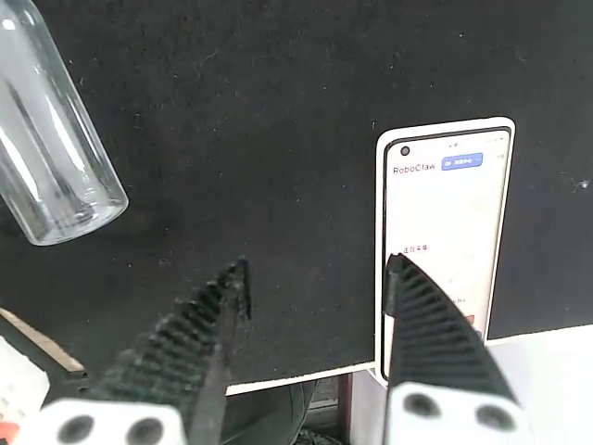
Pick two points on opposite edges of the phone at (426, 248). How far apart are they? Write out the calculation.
Real span ≈ 7.3 cm
Edges: (376, 248), (499, 248)
Span in pixels = 499 - 376 = 123 px
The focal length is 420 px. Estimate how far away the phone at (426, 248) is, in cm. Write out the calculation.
Distance = focal length · real span / span in pixels = 420 · 7.3 / 123 = 24.9 cm
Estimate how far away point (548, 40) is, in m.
0.203
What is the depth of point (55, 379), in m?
0.224
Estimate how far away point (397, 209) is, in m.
0.225
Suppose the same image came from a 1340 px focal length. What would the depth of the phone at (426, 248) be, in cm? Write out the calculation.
Distance = focal length · real span / span in pixels = 1340 · 7.3 / 123 = 79.5 cm
